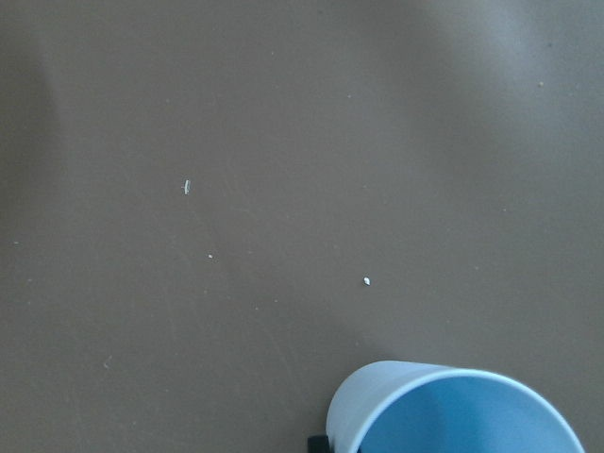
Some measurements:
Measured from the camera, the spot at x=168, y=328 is 8.1 in away.
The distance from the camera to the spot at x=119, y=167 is 8.6 in.
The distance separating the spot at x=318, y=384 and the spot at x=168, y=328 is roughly 3.0 in.
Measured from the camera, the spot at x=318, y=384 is 8.0 in away.
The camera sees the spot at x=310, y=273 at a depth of 8.4 in.
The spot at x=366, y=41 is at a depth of 9.1 in.
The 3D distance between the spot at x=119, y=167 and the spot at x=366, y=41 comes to 5.6 in.
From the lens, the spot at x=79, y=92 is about 8.8 in away.
